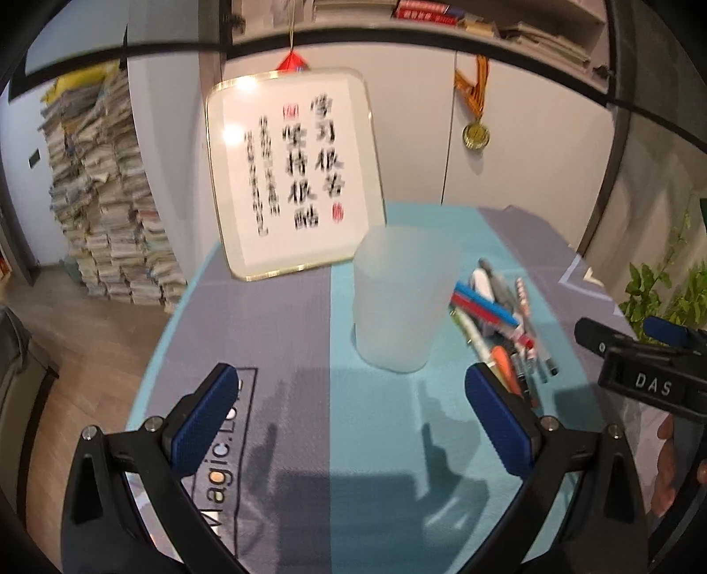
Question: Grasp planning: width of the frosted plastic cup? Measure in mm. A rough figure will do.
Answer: 64

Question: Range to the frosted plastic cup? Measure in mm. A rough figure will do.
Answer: 173

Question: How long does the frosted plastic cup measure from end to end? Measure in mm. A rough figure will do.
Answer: 112

